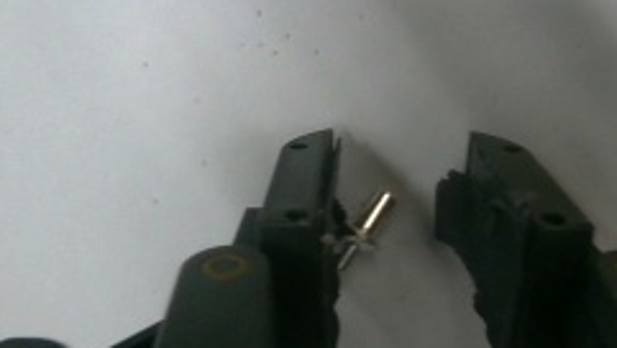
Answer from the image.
which farther point (482, 234) or the small silver screw at (375, 218): small silver screw at (375, 218)
camera depth of point (405, 328) (centimetres): 11.4
point (285, 328) vs point (131, 118) nearer camera: point (285, 328)
point (446, 223) distance from viewpoint (centimetres): 10.5
straight-line distance point (541, 134) to the small silver screw at (375, 218) (centimetres): 3.8
range to point (170, 275) (centimetres): 11.4
point (541, 134) depth from viewpoint (centimetres): 10.9
distance between point (446, 223) and point (285, 328) (centimetres): 4.5
